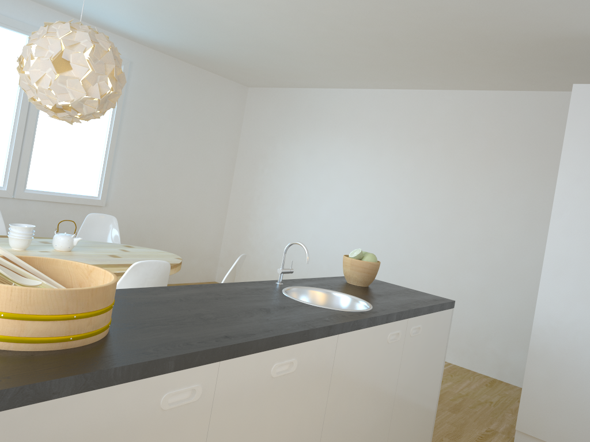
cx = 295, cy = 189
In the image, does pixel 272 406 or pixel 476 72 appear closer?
pixel 272 406

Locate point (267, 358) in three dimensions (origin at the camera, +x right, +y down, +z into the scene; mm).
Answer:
(-83, 507, 1519)

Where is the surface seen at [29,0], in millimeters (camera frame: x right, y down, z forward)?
(-2406, -1706, 4623)

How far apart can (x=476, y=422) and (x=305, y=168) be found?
11.4 ft

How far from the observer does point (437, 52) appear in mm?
4142

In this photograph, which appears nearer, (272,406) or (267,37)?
(272,406)

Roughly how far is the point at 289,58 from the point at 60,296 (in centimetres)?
431

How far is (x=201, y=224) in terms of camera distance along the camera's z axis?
21.8 feet

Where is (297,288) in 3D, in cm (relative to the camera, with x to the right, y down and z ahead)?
(1, 46, 238)

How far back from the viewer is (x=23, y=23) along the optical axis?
4.56 metres

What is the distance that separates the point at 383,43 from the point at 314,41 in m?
0.62

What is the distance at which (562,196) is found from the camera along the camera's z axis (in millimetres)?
3320

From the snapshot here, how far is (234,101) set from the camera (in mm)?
6809

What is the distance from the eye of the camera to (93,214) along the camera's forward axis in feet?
15.1

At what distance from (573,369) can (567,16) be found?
217 centimetres

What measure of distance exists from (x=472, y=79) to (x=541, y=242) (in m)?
1.62

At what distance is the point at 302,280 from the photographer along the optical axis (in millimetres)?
2603

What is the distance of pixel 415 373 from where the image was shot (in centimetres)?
247

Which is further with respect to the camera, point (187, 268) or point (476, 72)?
point (187, 268)

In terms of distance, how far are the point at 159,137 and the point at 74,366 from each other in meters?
5.09

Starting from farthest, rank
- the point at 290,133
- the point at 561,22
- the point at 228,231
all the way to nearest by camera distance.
the point at 228,231 → the point at 290,133 → the point at 561,22

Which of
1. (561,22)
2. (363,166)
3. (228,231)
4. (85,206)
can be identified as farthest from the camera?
(228,231)

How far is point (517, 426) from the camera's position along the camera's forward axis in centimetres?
333
